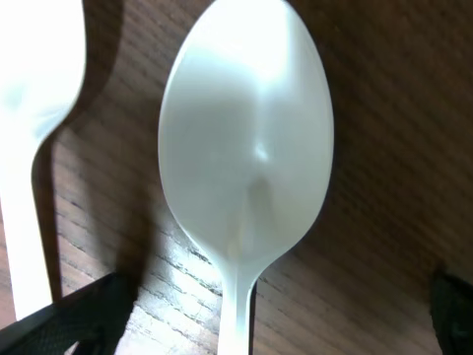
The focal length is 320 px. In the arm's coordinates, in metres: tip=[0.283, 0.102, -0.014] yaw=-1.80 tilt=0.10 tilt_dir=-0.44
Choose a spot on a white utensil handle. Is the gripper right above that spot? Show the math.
White utensil handle: pixel (12, 167)
Where the gripper would land: (272, 286)
Gap right in the picture ≈ -0.066 m
Gap up in the picture ≈ 0.039 m
Picture right, in the arm's axes = (cos(yaw), sin(yaw)) = (cos(-1.80), sin(-1.80)) = (-0.227, -0.974)
Picture up, in the arm's axes = (-sin(yaw), cos(yaw)) = (0.974, -0.227)
Move = gap right * picture right + gap up * picture up = -0.066 * (-0.227, -0.974) + 0.039 * (0.974, -0.227) = (0.053, 0.055) m
Goal = tip + move = (0.283, 0.102) + (0.053, 0.055) = (0.336, 0.157) m
Distance to move = sqrt(0.053^2 + 0.055^2) = 0.076 m
Lined up (within 0.02 m)? 0.076 >= 0.02, so no
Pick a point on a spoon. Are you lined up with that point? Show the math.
Spoon: pixel (246, 129)
Where the gripper would land: (272, 286)
Gap right in the picture ≈ -0.006 m
Gap up in the picture ≈ 0.049 m
Picture right, in the arm's axes = (cos(yaw), sin(yaw)) = (cos(-1.80), sin(-1.80)) = (-0.227, -0.974)
Picture up, in the arm's axes = (-sin(yaw), cos(yaw)) = (0.974, -0.227)
Move = gap right * picture right + gap up * picture up = -0.006 * (-0.227, -0.974) + 0.049 * (0.974, -0.227) = (0.049, -0.005) m
Goal = tip + move = (0.283, 0.102) + (0.049, -0.005) = (0.332, 0.097) m
Distance to move = sqrt(0.049^2 + (-0.005)^2) = 0.049 m
Lined up (within 0.02 m)? 0.049 >= 0.02, so no
